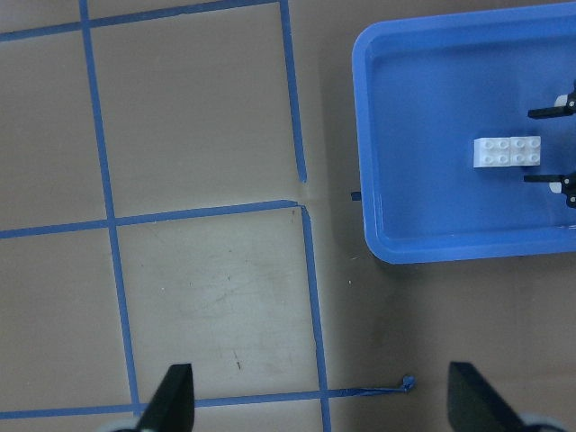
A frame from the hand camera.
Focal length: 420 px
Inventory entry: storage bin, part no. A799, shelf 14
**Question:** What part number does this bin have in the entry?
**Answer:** A799

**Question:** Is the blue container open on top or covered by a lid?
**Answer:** Open on top

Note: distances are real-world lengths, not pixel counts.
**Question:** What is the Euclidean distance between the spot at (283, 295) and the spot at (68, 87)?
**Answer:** Around 36.6 centimeters

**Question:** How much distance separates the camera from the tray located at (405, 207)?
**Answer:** Around 49.3 centimeters

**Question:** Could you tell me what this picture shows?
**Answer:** It's a downward view of a brown surface marked into a grid with blue lines, with a blue tray holding a small pale studded block at the upper right and dark gripper parts at the edges.

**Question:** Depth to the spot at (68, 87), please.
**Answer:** Around 50.9 centimeters

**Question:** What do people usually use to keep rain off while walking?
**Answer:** An umbrella

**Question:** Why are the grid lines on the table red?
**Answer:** They aren't red; they're blue.

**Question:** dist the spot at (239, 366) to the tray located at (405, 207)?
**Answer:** Around 28.3 centimeters

